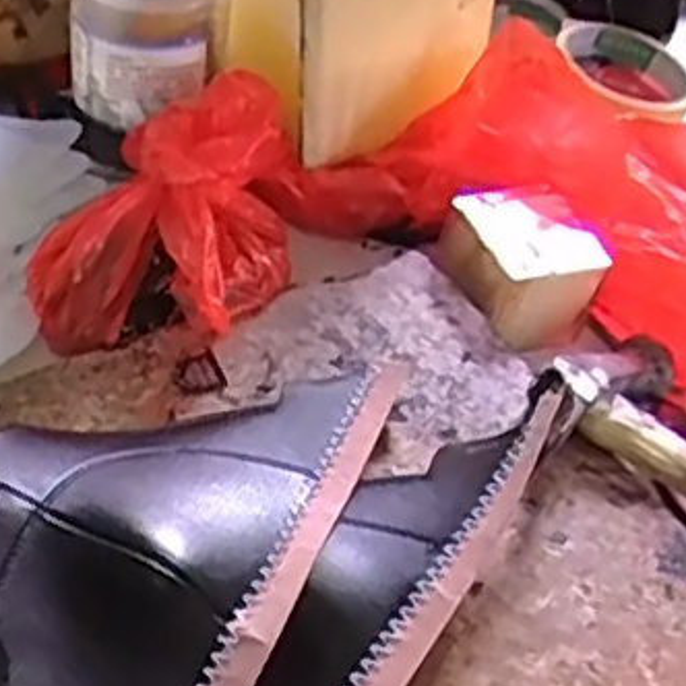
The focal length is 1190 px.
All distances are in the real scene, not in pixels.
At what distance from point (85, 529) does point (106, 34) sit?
31.3cm

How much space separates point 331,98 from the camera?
61.9cm

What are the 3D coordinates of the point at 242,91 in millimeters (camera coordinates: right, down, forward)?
(-51, -126, 596)

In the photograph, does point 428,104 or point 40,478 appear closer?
point 40,478

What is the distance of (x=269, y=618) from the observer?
0.398m

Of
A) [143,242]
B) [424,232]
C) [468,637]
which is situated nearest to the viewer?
[468,637]

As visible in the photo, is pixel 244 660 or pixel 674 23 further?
pixel 674 23

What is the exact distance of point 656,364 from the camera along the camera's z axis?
560mm

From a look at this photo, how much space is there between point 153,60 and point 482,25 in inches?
6.86

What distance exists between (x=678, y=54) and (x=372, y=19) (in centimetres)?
30.2

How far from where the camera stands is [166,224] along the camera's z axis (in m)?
0.531

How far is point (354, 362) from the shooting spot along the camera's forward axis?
526mm

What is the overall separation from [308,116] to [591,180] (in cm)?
14.6

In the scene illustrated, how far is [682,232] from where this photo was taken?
58.5 centimetres

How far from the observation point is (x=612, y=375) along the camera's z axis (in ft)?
1.727

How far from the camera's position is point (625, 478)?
0.497 metres

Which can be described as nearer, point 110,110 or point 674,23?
point 110,110

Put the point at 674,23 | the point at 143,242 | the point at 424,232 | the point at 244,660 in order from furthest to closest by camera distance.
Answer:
the point at 674,23 > the point at 424,232 > the point at 143,242 > the point at 244,660

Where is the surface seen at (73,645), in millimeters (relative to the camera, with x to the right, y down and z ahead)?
(-87, 98, 377)

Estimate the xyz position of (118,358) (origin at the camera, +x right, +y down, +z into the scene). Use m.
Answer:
(-0.097, 0.007, 0.508)

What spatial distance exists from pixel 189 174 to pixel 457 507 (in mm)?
211

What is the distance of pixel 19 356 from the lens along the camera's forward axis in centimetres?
51.6

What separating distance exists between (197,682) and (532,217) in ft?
1.003
